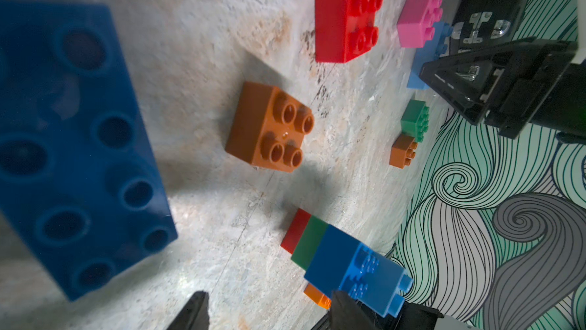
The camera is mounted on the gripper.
1. In the end effector's frame, what is the left/right and up/down move toward the brown brick located at 268,127?
A) left: 0 cm / up: 6 cm
B) left: 0 cm / down: 6 cm
A
2. How much should the end effector move right or left, up or down, and forward or back to get to the dark blue brick located at 43,142?
A) right: 5 cm / up: 7 cm / back: 2 cm
B) left: 5 cm / down: 7 cm / back: 2 cm
C) right: 5 cm / down: 7 cm / back: 2 cm
D) left: 5 cm / up: 7 cm / back: 2 cm
D
